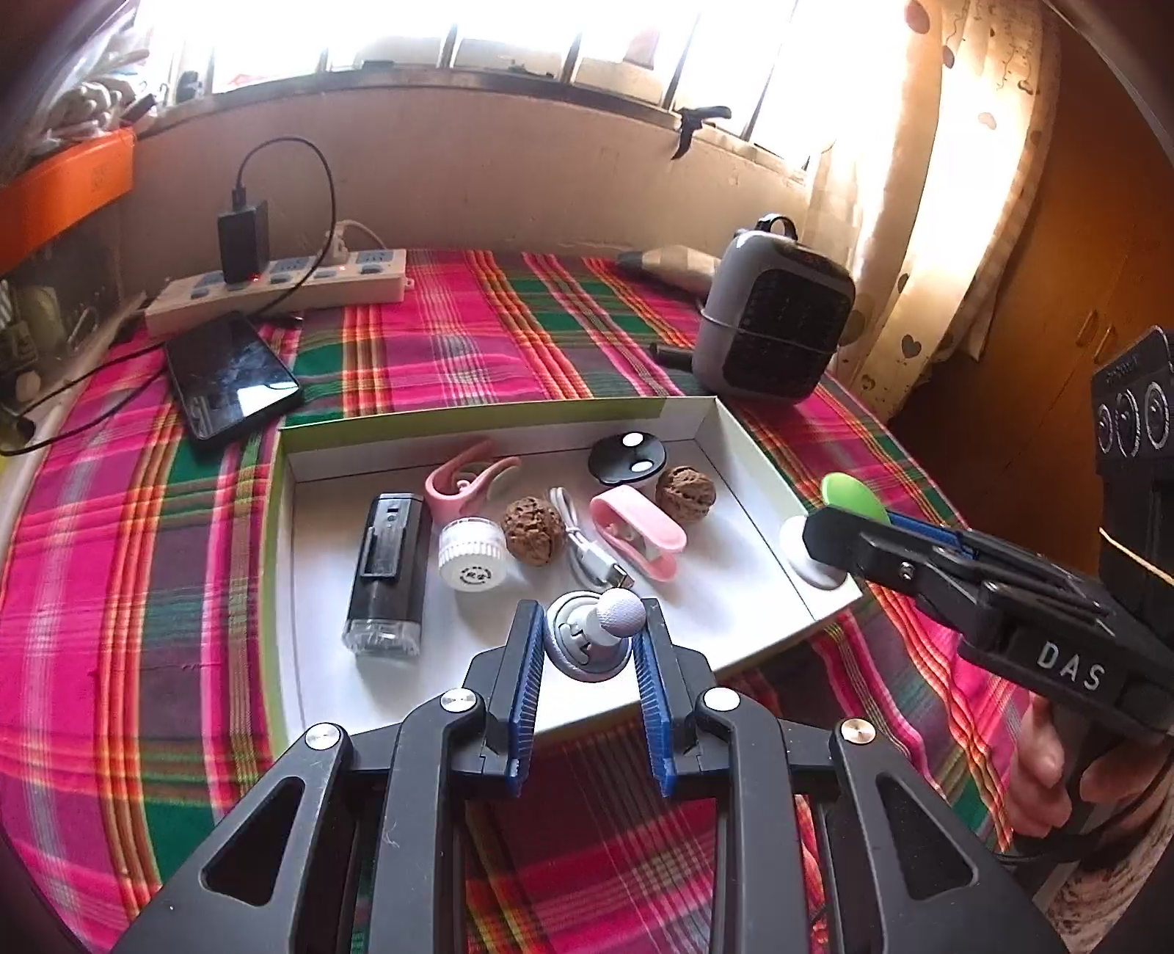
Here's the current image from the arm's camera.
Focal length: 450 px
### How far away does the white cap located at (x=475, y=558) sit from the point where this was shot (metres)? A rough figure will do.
0.16 metres

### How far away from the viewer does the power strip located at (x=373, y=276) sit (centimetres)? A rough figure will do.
31 centimetres

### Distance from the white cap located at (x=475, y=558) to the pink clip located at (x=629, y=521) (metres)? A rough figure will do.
0.07 metres

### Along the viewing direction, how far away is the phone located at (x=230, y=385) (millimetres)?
208 millimetres

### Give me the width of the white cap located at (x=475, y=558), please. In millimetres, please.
26 millimetres

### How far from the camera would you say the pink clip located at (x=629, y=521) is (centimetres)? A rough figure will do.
20 centimetres

